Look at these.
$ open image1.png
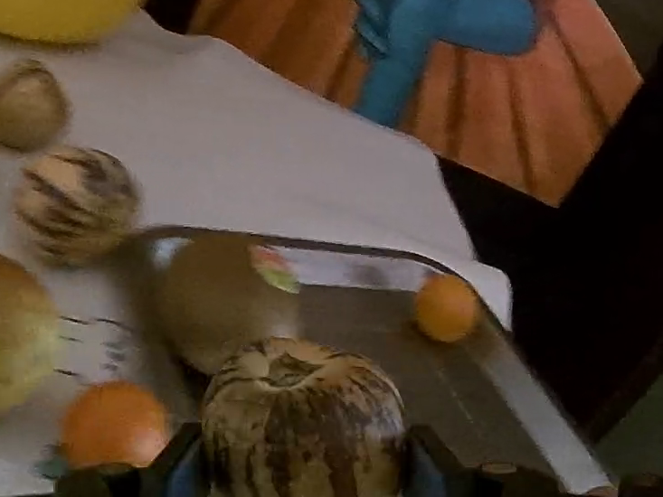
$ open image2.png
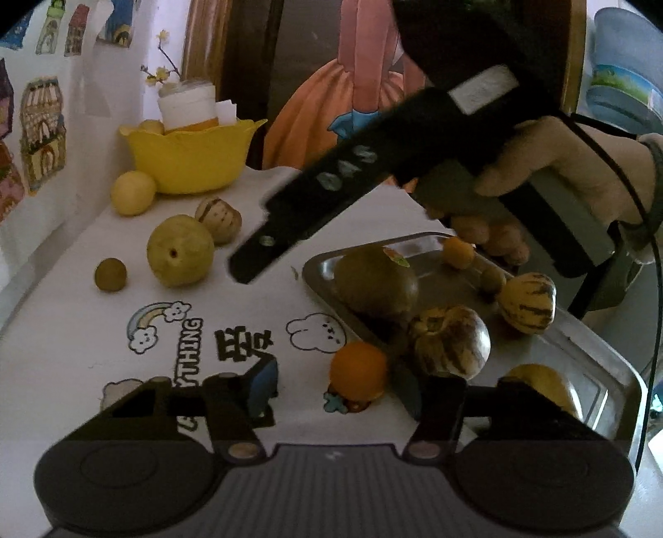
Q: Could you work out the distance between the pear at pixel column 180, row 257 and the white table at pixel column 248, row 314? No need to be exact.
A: Estimated: 6 cm.
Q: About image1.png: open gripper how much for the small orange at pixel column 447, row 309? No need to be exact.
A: Looks like 3 cm.
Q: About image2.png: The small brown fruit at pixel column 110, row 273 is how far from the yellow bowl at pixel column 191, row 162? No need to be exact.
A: 20 cm or so.
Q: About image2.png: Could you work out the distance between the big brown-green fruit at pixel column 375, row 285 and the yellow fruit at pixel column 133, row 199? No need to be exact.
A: They're about 30 cm apart.
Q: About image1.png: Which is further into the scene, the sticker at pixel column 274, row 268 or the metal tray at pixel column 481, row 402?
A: I think the metal tray.
